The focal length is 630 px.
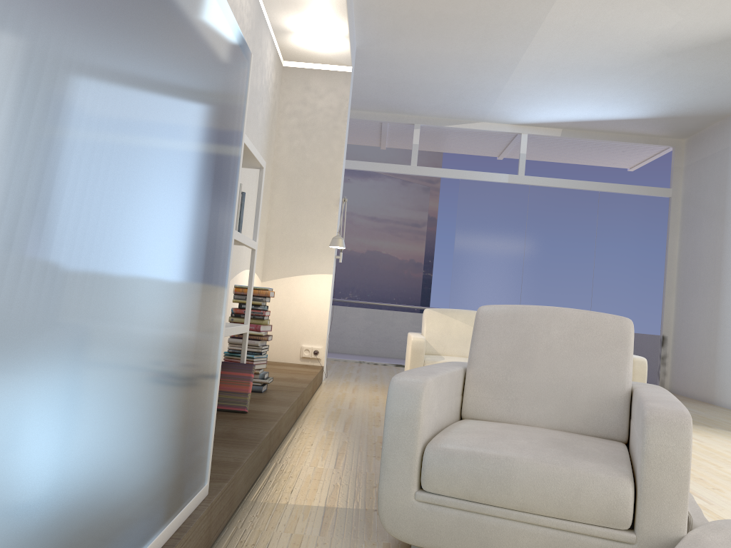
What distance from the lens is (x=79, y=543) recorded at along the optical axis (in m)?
1.07

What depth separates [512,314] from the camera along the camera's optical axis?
2635 mm

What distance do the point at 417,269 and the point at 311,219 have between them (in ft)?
31.9

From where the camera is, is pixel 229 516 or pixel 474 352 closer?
pixel 229 516

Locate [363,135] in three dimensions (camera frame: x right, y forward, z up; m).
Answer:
(-0.03, 10.05, 2.19)

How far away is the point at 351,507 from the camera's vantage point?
248 cm

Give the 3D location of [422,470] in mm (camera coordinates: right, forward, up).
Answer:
(183, 2037, -633)

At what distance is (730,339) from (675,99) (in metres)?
2.90

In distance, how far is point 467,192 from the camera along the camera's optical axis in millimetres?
9042

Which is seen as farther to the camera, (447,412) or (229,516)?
(447,412)

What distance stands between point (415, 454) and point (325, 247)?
448cm

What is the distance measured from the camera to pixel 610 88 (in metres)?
7.37

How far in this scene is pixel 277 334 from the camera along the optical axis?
6.36 m

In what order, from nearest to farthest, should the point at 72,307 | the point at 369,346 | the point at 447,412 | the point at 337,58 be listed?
1. the point at 72,307
2. the point at 447,412
3. the point at 337,58
4. the point at 369,346

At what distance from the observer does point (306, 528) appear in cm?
221

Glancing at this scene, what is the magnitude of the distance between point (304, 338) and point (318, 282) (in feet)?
1.91

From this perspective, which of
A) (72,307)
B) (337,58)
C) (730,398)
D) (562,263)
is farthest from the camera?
(562,263)

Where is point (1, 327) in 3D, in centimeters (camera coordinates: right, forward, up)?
(-45, 78, -7)

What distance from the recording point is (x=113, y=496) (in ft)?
3.92

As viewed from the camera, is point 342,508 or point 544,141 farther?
point 544,141

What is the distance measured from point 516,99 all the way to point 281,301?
406 centimetres

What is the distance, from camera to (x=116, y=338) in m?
1.14

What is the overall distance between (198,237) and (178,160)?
0.26m
